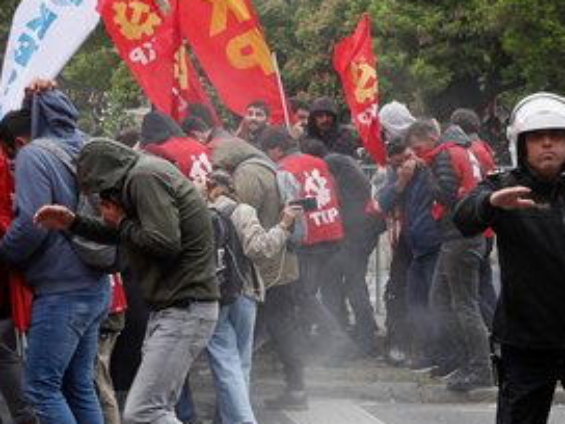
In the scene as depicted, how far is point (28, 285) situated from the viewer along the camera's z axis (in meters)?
7.28

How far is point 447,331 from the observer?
10.8 metres

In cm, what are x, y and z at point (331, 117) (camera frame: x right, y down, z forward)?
(40, -77, 1259)

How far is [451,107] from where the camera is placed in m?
47.8

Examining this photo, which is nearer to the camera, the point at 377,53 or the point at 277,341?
the point at 277,341

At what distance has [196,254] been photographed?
676cm

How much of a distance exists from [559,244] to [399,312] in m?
6.07

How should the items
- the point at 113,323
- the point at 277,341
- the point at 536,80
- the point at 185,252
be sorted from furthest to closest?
the point at 536,80 → the point at 277,341 → the point at 113,323 → the point at 185,252

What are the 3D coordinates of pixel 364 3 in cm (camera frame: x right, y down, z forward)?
(249, -633, 4685)

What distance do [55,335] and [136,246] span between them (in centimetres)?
85

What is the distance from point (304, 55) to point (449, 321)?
39.0 m

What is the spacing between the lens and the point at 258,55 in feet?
37.0

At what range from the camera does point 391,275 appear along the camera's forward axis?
11919 millimetres

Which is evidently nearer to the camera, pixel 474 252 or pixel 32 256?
pixel 32 256

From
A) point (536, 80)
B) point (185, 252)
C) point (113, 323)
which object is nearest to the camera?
point (185, 252)

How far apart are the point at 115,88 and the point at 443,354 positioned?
37.5m

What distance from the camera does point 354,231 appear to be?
12029 millimetres

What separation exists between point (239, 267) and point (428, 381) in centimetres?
261

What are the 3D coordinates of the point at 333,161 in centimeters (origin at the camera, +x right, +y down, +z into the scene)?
(39, -39, 1190)

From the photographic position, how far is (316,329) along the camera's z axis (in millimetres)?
12377

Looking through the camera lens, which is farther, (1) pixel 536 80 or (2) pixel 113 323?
(1) pixel 536 80

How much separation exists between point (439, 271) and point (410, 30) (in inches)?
1386

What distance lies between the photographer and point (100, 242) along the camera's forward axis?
6.71 m
